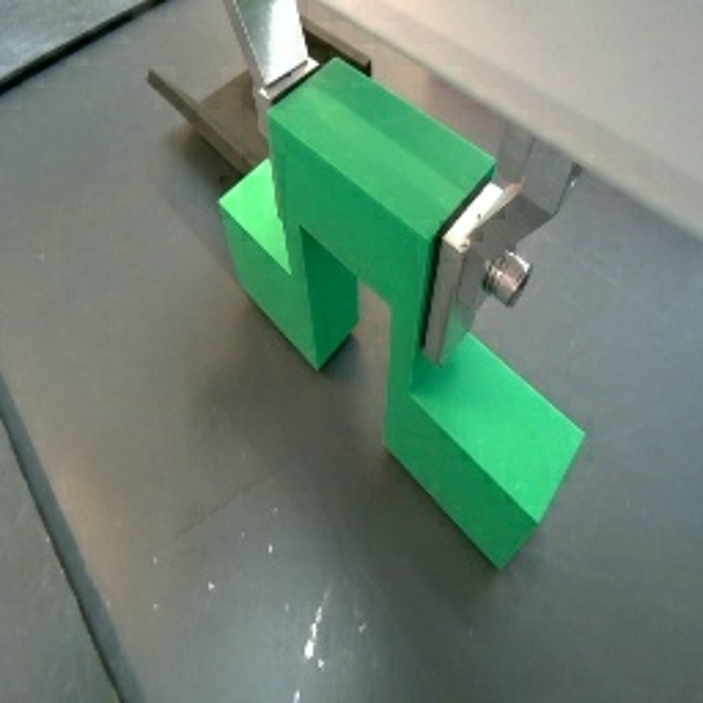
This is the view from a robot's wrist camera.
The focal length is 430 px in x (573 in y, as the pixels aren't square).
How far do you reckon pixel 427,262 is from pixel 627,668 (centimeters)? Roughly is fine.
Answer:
14 centimeters
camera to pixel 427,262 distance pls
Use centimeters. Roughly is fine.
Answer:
11 centimeters
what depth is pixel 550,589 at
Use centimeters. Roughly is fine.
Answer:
16 centimeters
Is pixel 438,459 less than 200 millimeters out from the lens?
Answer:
yep
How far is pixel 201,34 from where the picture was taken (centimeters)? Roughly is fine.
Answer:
37 centimeters
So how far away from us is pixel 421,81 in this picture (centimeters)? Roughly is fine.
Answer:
32 centimeters
